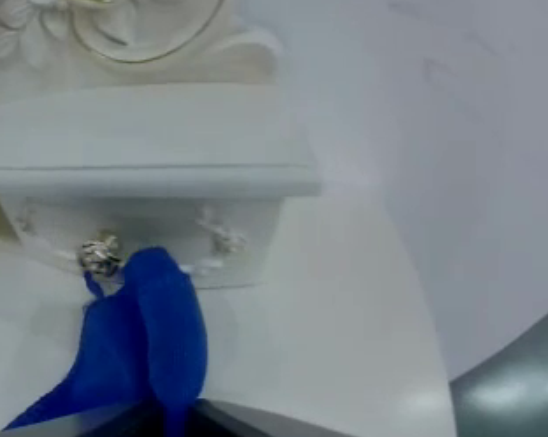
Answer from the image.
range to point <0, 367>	78 millimeters
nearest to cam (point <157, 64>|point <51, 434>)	point <51, 434>
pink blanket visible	no
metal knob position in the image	<100, 257>
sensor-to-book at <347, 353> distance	no book in view
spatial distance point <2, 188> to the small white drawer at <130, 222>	64 millimeters
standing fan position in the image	not in frame
